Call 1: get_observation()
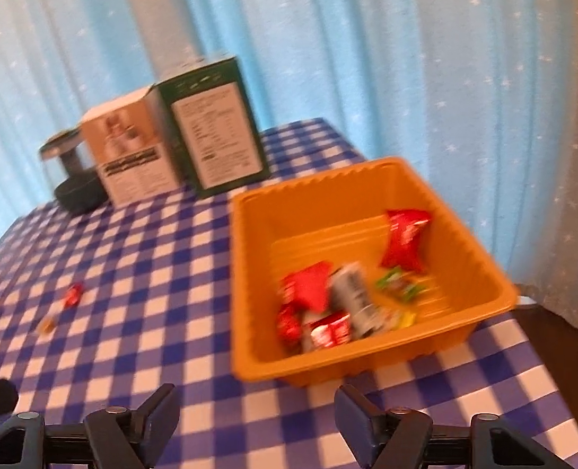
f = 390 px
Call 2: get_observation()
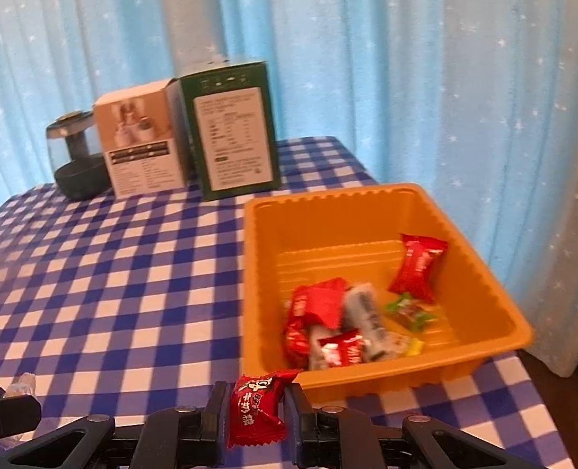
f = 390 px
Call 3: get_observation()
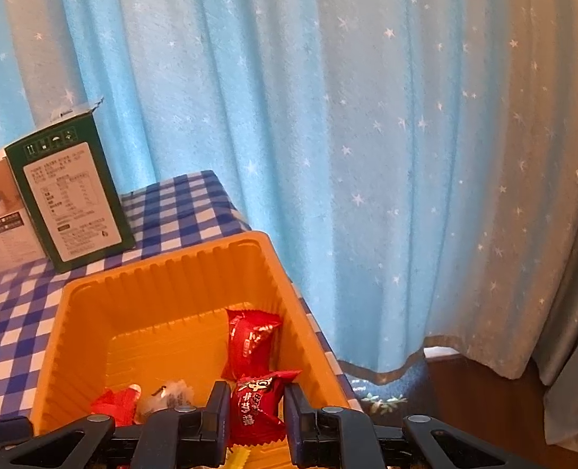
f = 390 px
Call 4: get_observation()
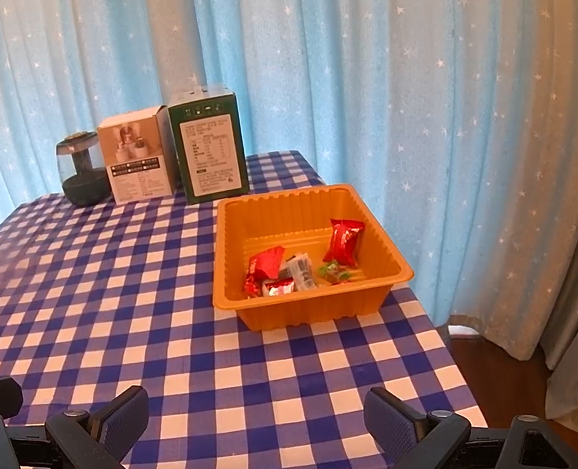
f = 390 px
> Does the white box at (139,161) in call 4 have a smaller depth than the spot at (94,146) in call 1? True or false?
False.
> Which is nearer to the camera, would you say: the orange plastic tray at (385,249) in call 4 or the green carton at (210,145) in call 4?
The orange plastic tray.
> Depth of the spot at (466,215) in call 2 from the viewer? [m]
0.914 metres.
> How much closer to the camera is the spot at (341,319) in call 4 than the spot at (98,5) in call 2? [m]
0.298 metres.
